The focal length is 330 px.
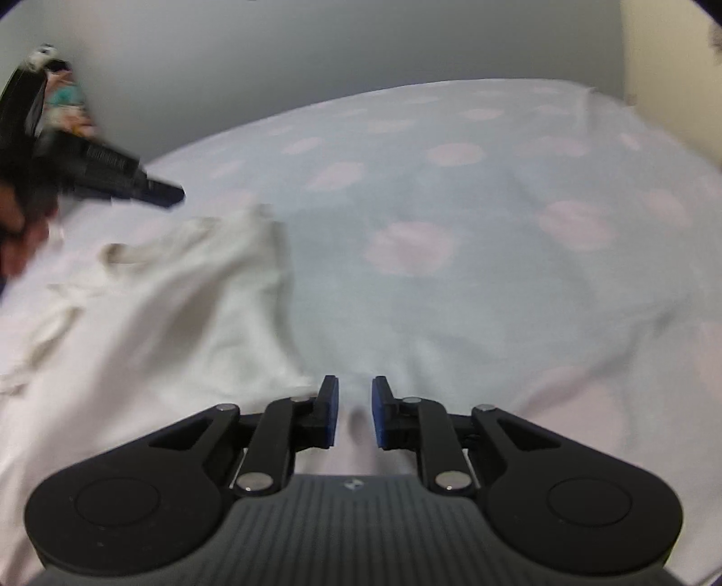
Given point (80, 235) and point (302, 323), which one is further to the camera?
point (80, 235)

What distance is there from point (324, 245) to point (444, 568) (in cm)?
27.5

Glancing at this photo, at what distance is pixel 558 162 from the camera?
31.7cm

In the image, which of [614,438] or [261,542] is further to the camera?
[614,438]

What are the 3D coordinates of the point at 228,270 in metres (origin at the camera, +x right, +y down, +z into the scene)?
(-0.115, -0.031, 0.288)

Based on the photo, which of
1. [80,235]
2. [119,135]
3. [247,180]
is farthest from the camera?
[119,135]

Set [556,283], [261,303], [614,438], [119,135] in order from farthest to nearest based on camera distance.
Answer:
[119,135]
[261,303]
[556,283]
[614,438]

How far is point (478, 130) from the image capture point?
41.1 centimetres

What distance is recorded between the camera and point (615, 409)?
14.4cm

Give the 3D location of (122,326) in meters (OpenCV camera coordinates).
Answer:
(-0.240, 0.023, 0.285)

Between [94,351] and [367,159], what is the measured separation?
401mm

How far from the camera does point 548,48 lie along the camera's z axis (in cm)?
75.5

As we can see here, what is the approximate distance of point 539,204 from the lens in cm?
26.9

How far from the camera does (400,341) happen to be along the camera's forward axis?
20.7 cm

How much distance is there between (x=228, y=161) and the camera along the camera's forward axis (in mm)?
555

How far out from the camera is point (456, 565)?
3.5 cm

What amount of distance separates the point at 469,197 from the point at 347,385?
216mm

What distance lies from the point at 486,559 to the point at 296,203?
14.48 inches

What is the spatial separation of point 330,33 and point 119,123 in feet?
3.325

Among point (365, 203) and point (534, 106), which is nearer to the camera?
point (365, 203)

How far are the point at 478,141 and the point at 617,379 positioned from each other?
0.351 metres

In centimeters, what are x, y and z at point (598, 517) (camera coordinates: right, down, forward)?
(4.3, 3.7, 3.7)

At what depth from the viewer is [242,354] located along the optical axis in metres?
0.226
